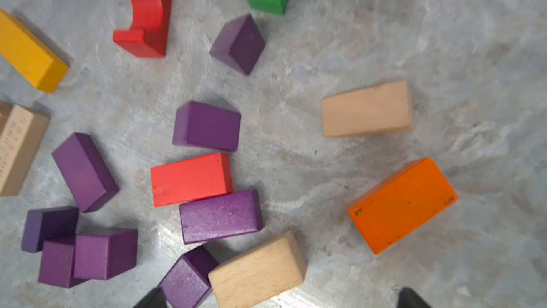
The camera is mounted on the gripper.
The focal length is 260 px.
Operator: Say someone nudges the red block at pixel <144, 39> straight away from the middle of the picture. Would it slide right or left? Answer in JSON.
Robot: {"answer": "left"}
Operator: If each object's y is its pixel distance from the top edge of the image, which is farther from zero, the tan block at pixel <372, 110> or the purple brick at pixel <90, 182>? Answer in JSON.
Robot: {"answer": "the purple brick"}
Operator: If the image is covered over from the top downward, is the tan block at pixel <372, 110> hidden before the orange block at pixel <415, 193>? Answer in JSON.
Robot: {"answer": "yes"}
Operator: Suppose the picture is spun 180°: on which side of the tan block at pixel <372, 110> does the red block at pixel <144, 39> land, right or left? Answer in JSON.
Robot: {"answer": "right"}
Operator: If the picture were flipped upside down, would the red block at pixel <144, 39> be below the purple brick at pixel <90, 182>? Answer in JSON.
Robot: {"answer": "yes"}
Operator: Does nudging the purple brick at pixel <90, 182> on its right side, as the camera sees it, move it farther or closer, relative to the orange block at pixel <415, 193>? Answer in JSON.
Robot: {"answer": "farther"}
